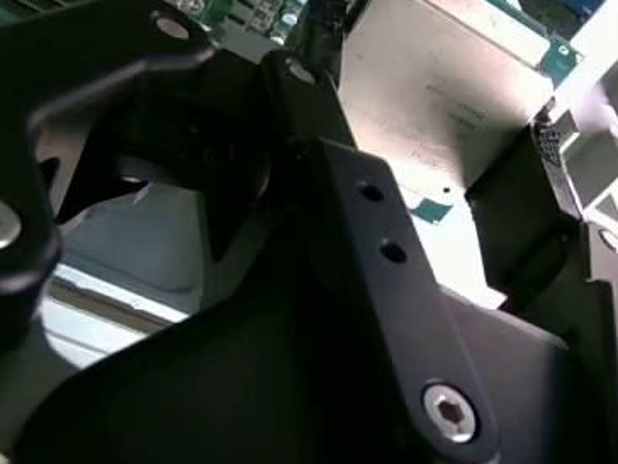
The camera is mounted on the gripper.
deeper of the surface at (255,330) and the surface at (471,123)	the surface at (471,123)
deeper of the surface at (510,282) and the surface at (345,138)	the surface at (510,282)
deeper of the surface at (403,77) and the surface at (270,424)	the surface at (403,77)
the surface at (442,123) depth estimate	14.8 cm
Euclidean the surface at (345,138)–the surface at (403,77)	4.6 cm
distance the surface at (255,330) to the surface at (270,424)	1.2 cm
